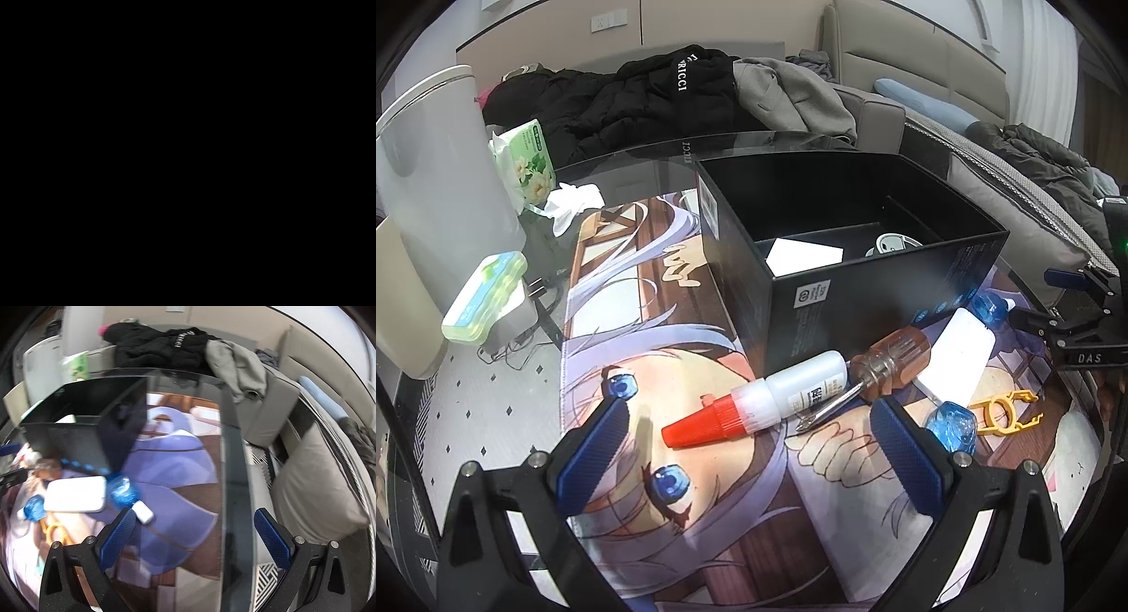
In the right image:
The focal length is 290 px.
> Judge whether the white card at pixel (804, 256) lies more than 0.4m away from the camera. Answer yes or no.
No.
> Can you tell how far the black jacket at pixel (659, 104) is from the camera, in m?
~0.605m.
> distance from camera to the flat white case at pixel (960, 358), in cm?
~14.3cm.
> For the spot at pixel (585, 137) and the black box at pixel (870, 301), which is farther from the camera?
The spot at pixel (585, 137).
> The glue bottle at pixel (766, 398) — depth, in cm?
~11.6cm.
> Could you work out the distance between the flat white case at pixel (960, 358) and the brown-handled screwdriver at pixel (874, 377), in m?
~0.075m.
